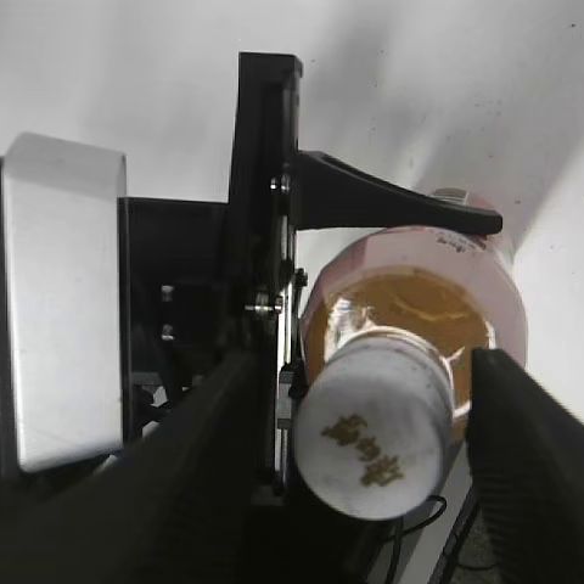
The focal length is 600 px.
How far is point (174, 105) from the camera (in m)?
0.34
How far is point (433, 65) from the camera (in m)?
0.31
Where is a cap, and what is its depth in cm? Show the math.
Position in the image: (374, 439)
Endpoints: (298, 410), (451, 436)
Size in pixels = sqrt((451 - 298)^2 + (436 - 410)^2) = 155 px
True size: about 2.8 cm
Distance from the camera = focal length * true size / size in pixels = 600 * 2.8 / 155 = 10.8 cm
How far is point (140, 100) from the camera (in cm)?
34.5
